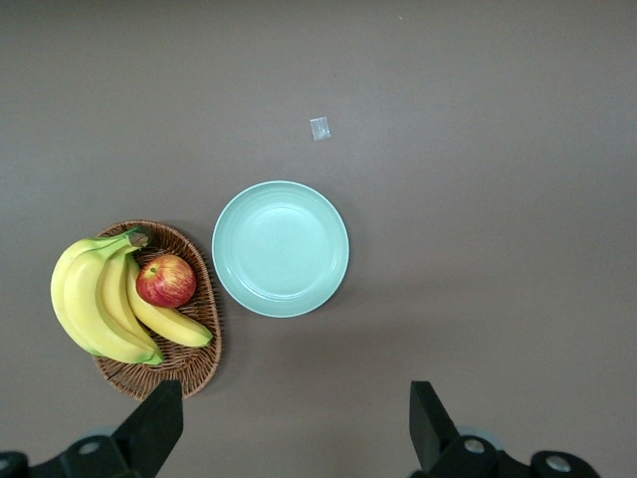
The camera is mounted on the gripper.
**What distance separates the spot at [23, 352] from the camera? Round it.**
approx. 0.62 meters

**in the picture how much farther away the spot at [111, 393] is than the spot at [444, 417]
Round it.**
approx. 0.50 meters

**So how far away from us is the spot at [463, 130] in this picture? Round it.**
approx. 0.54 meters

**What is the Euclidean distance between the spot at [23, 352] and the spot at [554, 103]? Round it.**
approx. 0.89 meters

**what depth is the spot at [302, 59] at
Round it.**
approx. 0.55 meters

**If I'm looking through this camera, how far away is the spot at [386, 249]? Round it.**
approx. 0.57 meters

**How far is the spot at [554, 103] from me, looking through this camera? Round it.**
approx. 0.53 meters

